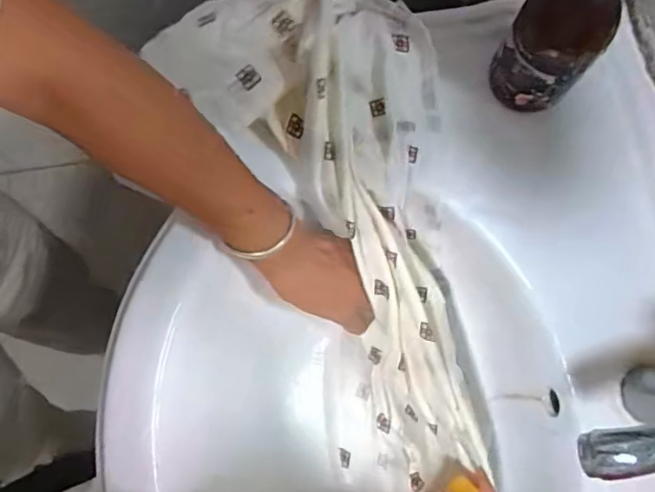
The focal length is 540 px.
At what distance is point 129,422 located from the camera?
51.8 centimetres

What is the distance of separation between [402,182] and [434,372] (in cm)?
16.2

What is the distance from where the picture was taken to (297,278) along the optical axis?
1.418 feet

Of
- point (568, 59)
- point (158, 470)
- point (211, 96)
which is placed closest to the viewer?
point (568, 59)

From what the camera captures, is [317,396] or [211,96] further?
[317,396]

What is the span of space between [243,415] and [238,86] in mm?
305

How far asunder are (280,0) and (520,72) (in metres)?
0.185

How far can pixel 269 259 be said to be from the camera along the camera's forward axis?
0.422m

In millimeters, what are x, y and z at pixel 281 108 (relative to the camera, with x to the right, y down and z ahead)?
(-36, -108, 426)

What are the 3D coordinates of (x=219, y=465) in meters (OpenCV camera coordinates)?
(-0.103, 0.208, 0.517)

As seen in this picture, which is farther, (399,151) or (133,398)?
(133,398)

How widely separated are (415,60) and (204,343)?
1.073 feet

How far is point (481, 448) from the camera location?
1.520 feet

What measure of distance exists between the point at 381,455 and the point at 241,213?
10.79 inches

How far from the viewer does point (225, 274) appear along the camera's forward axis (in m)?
0.527

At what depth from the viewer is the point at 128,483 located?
1.640 feet

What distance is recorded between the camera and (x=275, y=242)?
42.2cm

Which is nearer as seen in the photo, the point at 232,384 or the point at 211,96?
the point at 211,96

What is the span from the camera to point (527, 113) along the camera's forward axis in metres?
0.456

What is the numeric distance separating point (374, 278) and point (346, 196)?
7.9 centimetres

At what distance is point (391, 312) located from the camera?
0.466m

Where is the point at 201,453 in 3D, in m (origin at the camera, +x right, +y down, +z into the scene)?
(-0.120, 0.197, 0.518)

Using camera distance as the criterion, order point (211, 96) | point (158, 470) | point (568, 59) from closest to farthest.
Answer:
point (568, 59) < point (211, 96) < point (158, 470)
